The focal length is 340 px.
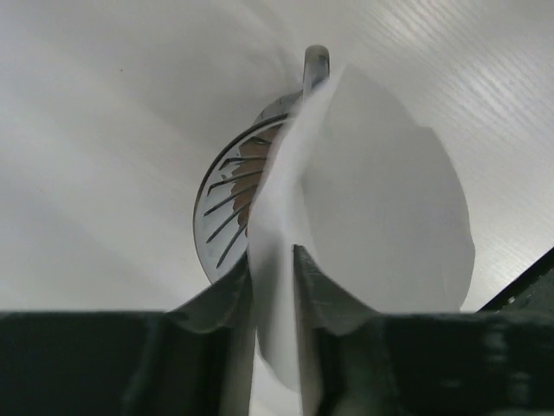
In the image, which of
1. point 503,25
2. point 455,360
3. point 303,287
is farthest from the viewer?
point 503,25

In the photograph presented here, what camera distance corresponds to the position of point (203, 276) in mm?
352

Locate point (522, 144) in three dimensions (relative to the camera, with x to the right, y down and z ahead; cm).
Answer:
(20.6, -5.6, 28.5)

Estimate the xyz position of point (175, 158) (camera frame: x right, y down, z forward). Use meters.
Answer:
(-0.096, -0.048, 0.311)

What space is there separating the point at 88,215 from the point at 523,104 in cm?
40.7

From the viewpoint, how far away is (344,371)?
0.145 feet

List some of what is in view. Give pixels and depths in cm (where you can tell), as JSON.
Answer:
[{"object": "coffee filter", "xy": [381, 217]}, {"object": "dripper", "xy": [227, 208], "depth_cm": 16.7}]

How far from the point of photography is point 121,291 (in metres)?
0.366

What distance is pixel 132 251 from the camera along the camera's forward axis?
1.142 ft

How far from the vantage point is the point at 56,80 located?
29.4 centimetres

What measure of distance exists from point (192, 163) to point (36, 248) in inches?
7.89

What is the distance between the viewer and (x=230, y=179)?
160 mm

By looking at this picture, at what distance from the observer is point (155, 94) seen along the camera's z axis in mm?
293

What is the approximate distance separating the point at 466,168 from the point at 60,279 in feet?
1.395

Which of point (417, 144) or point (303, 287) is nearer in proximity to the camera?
point (303, 287)

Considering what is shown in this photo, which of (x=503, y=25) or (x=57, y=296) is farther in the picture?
(x=57, y=296)

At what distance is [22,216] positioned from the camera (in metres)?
0.343

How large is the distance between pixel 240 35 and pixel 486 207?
0.861 feet
